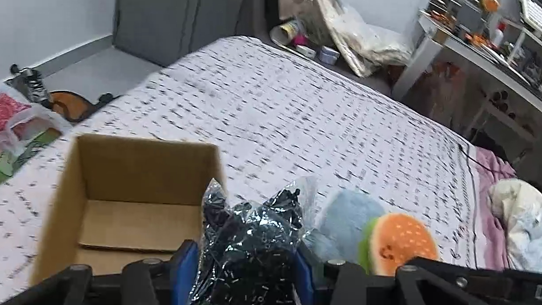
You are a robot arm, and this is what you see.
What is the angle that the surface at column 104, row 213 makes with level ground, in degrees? approx. 2 deg
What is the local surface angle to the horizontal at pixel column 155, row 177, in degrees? approx. 87 deg
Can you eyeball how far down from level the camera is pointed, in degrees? approx. 37 deg
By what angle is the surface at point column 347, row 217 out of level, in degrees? approx. 39 deg
